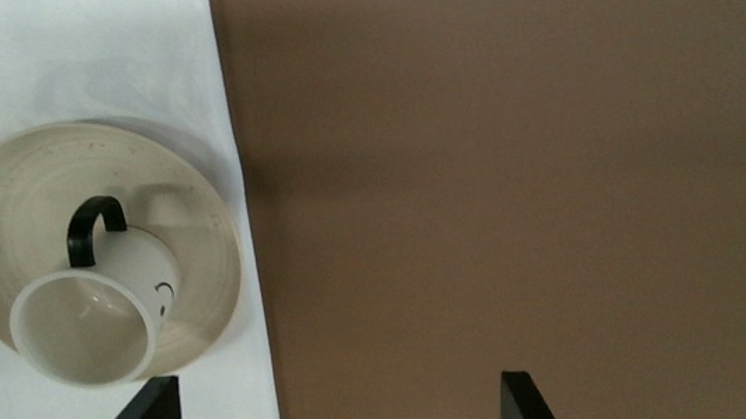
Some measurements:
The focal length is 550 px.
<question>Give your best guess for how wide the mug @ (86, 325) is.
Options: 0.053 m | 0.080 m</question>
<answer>0.080 m</answer>
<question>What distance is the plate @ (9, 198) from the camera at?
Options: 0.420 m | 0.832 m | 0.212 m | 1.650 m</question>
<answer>0.420 m</answer>
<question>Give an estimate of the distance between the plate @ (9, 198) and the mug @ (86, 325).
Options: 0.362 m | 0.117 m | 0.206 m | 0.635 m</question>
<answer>0.117 m</answer>
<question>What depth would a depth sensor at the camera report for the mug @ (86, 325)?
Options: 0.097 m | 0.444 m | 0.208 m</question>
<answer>0.444 m</answer>
